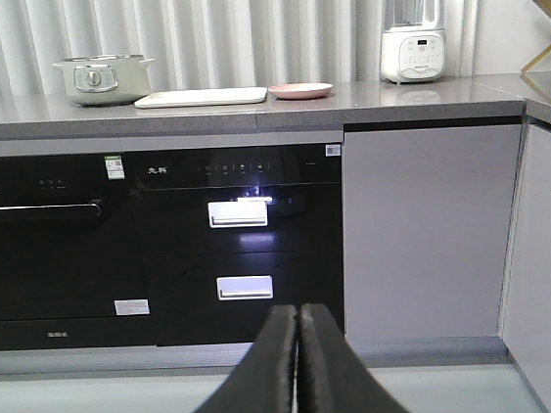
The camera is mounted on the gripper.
If the pot at 100,78 were pushed to the right in the image, would it end up nearer the photo's centre?
Answer:
yes
Which side of the white blender would you tap to send it away from the middle of the picture, left or right?
Answer:
left
